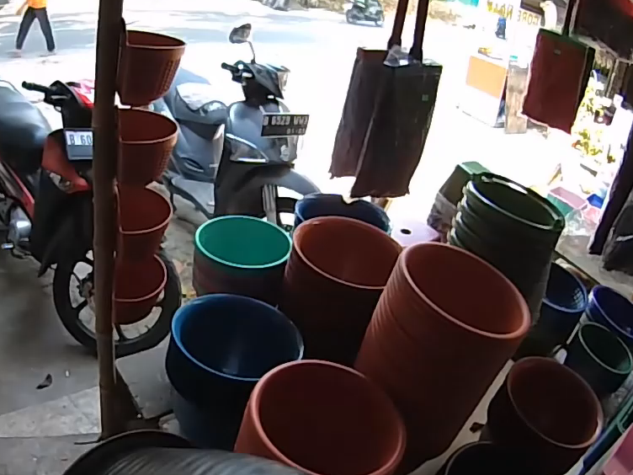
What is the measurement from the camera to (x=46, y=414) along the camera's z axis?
5.318 ft

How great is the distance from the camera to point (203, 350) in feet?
3.932

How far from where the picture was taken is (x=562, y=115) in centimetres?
142.7

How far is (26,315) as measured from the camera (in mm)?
2084

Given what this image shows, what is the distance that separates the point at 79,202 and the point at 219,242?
76.2 centimetres

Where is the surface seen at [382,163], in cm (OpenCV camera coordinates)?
(13.2, -14.4, 100.4)

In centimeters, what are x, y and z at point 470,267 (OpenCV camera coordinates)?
(33.7, 5.8, 109.5)

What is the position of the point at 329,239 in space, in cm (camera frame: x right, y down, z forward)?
(3.1, 0.4, 126.7)

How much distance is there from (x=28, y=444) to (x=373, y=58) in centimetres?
160.1

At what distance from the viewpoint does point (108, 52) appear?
868 millimetres

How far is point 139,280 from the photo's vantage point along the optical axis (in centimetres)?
114.6

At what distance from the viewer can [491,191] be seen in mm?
1292

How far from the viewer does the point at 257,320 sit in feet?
3.908

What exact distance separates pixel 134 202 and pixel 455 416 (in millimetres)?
834

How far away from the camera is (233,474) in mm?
406

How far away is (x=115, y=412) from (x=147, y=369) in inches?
6.39

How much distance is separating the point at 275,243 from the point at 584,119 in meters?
5.513
